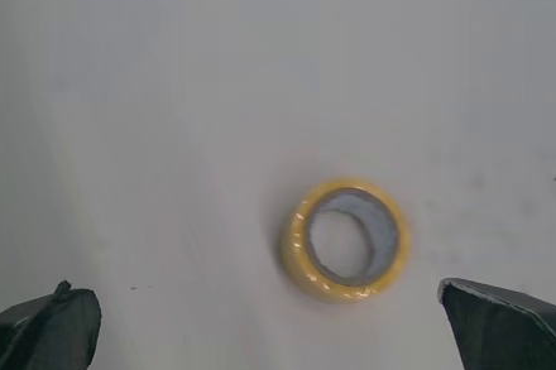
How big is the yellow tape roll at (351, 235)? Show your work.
Physical size ≈ 4.8 cm
Opposite edges: (300, 287), (390, 197)
Size in pixels = √((390 − 300)² + (287 − 197)²) = 127 px
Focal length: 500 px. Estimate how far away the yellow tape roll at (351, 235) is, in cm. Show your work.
Depth = focal length × physical size ÷ size in pixels = 500 × 4.8 ÷ 127 = 18.9 cm
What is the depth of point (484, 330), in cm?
8.5
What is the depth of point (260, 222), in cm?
19.0
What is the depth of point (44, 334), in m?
0.073
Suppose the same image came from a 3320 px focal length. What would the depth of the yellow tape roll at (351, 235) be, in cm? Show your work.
Depth = focal length × physical size ÷ size in pixels = 3320 × 4.8 ÷ 127 = 125.5 cm
